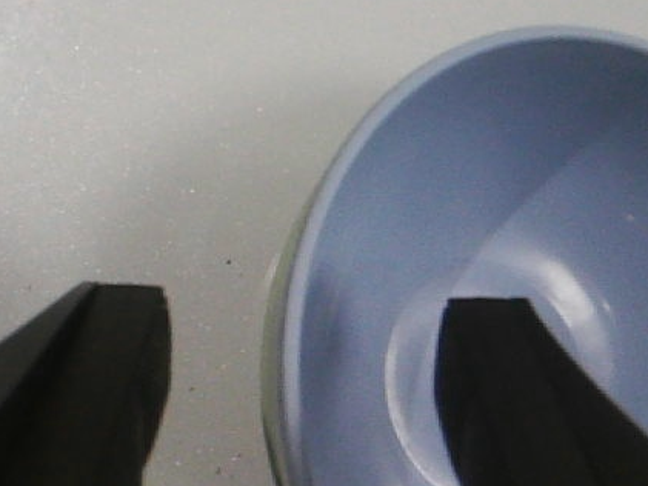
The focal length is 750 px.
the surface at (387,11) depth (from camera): 0.219 m
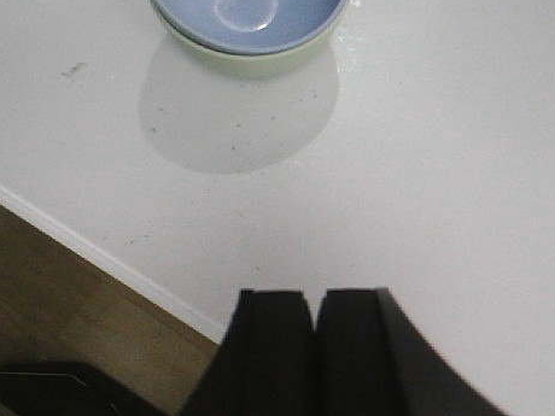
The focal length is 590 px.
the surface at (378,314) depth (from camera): 0.107 m
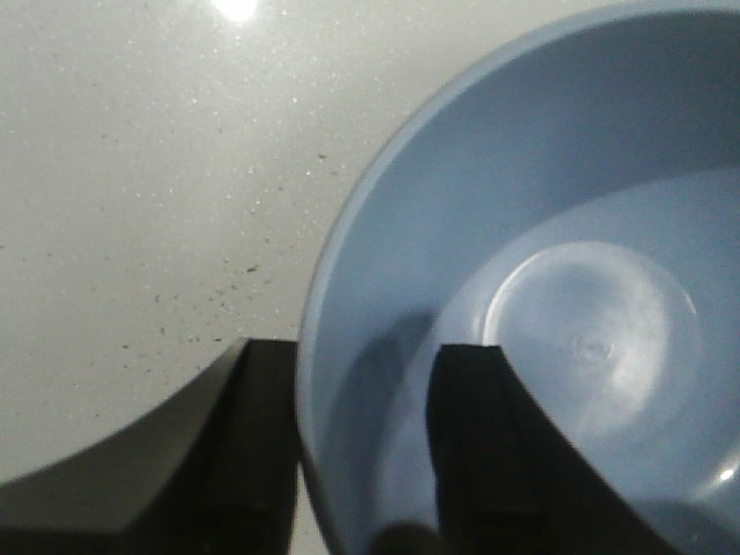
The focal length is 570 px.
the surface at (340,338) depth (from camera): 0.107 m
